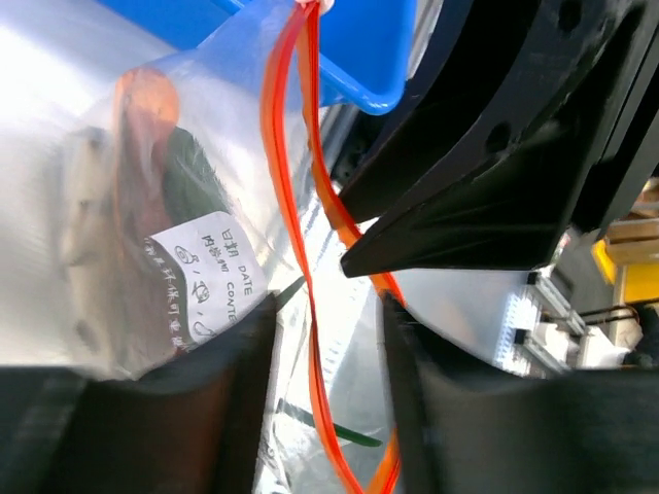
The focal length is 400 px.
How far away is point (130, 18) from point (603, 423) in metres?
0.410

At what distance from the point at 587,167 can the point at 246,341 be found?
0.114m

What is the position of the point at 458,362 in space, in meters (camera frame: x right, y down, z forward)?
(0.026, 0.023, 0.082)

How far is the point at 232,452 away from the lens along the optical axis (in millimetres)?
79

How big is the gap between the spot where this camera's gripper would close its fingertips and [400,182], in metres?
0.066

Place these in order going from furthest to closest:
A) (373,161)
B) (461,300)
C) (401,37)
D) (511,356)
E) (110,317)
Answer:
(511,356) → (461,300) → (401,37) → (110,317) → (373,161)

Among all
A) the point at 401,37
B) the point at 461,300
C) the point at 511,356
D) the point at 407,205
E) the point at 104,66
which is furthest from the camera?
the point at 511,356

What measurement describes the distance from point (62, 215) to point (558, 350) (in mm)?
898

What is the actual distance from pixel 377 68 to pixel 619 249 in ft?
14.249

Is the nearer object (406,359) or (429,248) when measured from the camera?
(406,359)

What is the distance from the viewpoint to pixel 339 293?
18.62 inches

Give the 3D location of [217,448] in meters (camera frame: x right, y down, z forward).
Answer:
(-0.020, 0.035, 0.070)

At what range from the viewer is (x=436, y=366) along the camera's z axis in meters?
0.080

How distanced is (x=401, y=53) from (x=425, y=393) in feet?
1.214

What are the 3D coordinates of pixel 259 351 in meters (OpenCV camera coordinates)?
(-0.019, 0.027, 0.107)

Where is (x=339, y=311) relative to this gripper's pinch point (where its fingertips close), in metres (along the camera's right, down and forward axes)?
(0.009, 0.054, 0.322)

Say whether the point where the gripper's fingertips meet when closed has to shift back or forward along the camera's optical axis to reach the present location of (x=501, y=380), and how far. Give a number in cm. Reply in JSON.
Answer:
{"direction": "back", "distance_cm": 8.0}

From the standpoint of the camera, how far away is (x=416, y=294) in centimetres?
56.5

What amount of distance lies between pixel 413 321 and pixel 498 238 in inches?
2.51

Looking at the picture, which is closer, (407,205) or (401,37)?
(407,205)

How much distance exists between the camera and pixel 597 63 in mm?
103

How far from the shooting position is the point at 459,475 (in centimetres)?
6.5

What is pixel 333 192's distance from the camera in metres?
0.180

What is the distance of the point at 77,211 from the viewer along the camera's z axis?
299mm

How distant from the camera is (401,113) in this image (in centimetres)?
16.2

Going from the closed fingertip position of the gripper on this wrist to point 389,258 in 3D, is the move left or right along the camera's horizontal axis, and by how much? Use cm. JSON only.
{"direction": "right", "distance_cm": 2.5}

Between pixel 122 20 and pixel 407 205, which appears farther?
pixel 122 20
